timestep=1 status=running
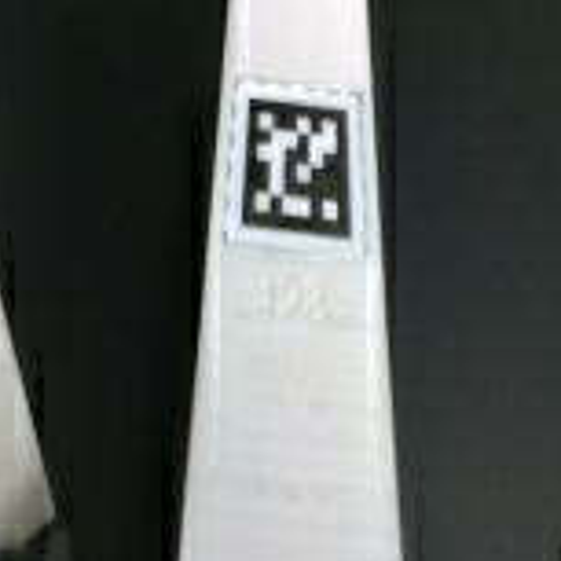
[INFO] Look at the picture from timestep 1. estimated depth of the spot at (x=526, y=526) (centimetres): 11.5
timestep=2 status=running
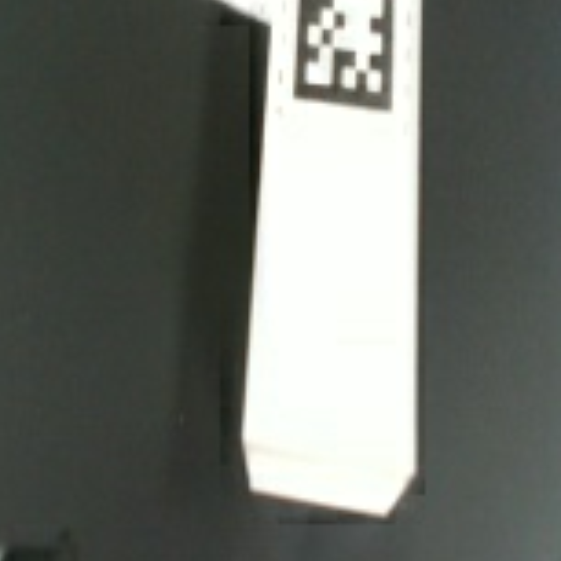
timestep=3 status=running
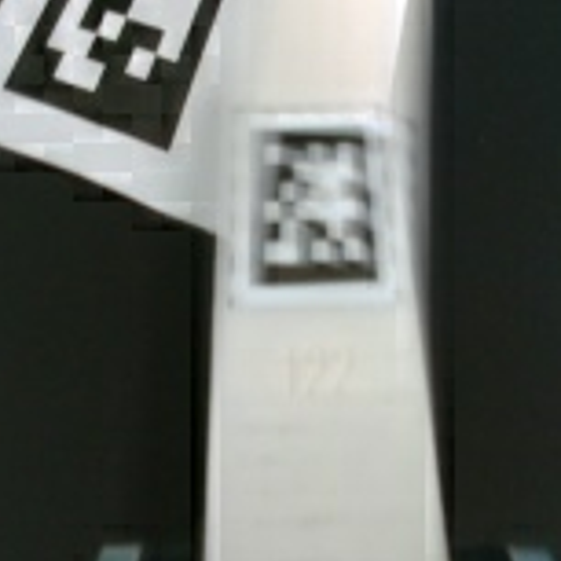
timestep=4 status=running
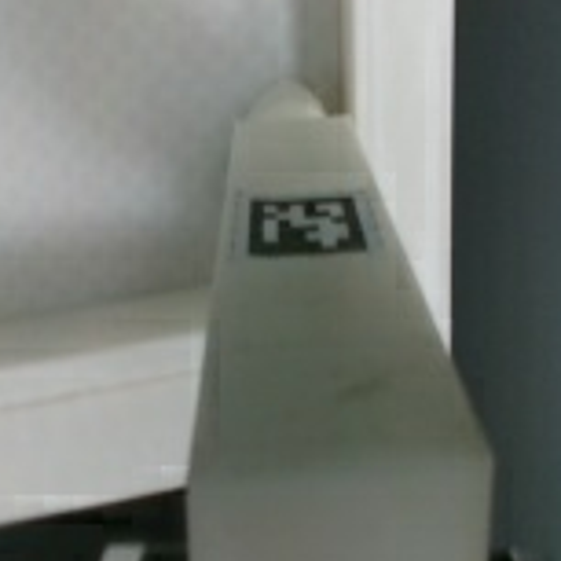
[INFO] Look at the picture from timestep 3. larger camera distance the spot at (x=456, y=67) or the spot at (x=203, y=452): spot at (x=456, y=67)
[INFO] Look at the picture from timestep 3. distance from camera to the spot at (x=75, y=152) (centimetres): 14.4
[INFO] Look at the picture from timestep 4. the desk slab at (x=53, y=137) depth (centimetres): 19.2
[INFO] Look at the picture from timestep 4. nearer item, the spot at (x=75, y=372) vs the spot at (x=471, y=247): spot at (x=75, y=372)
